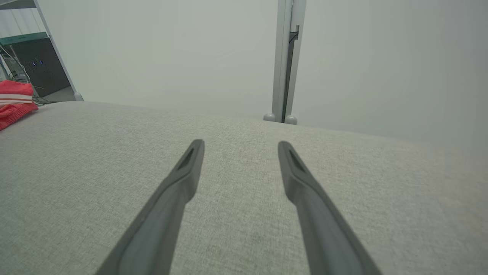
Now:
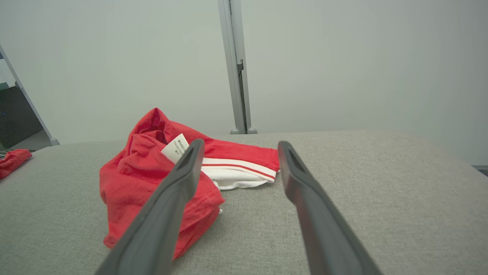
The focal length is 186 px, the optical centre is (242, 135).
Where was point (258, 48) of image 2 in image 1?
[323, 12]
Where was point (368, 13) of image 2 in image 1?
out of view
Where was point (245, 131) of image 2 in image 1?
[282, 119]
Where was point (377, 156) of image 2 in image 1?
out of view
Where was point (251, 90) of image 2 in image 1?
[301, 68]
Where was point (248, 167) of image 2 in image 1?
hidden
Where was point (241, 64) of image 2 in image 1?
[295, 32]
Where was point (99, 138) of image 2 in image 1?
[121, 100]
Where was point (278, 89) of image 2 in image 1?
[338, 71]
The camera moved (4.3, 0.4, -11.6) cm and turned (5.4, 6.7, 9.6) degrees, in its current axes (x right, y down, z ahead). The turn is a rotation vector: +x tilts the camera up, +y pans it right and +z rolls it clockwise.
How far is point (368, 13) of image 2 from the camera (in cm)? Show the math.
In image 1: out of view, so can't triangulate
Estimated depth ≈ 51.0 cm
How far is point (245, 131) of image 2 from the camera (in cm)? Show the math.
In image 1: (282, 119)
Lens distortion: small
Corrected for the turn = (282, 119) rotated by (-5.4, -6.7, -9.6) degrees = (258, 132)
Disparity in x = 258 − 245 = 13 px
Pixels from centre = 258 − 242 = 16 px
Depth = (focal length × move right − pixels from centre × move ahead) / disparity = (186 × 4.3 − 16 × (-11.6)) / 13 = (799.8 − (-185.6)) / 13 = 985.4 / 13 = 75.8 cm
